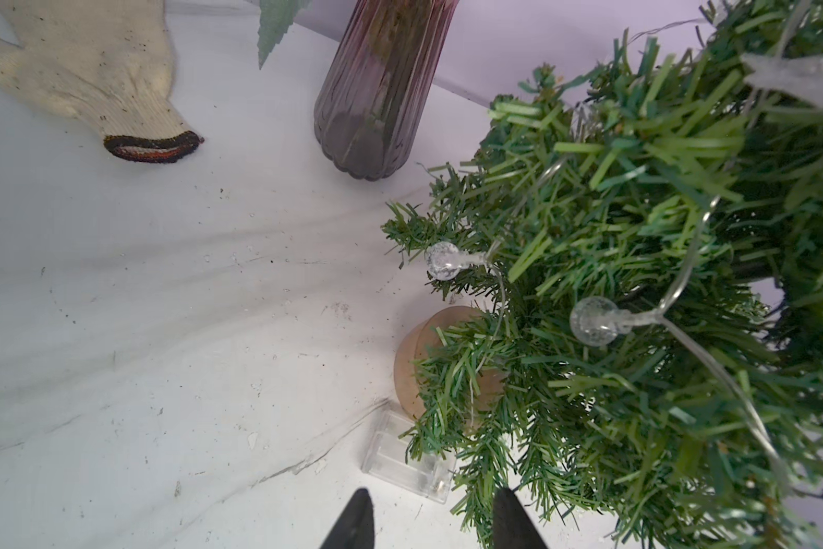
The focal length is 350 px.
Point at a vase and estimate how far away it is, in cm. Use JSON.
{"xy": [376, 87], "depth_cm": 29.0}
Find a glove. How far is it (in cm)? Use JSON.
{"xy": [91, 68], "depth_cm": 28.2}
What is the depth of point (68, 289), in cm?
24.5
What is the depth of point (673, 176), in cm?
10.4
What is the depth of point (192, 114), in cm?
31.6
